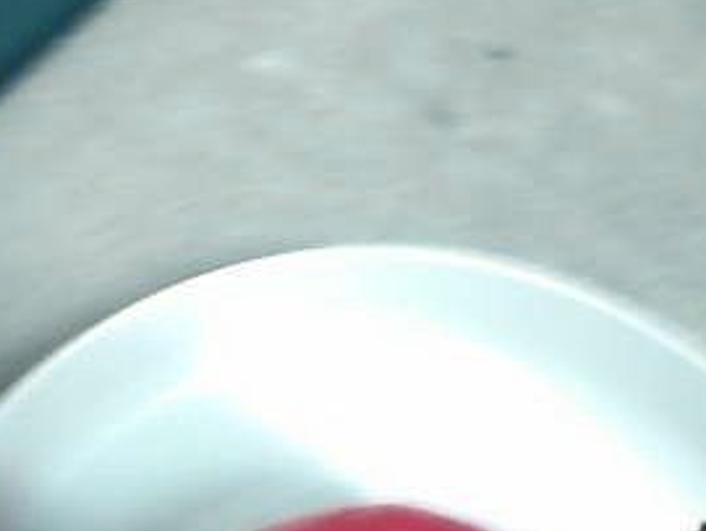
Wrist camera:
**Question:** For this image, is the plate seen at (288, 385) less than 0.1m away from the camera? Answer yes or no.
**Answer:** No.

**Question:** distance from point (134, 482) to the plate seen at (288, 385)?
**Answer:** Approx. 0.035m.

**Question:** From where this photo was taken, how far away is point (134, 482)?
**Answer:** Approx. 0.215m.

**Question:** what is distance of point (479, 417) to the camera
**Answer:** Approx. 0.235m.

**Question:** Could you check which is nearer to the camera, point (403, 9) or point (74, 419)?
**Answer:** Point (74, 419).

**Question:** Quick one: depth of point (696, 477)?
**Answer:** Approx. 0.233m.

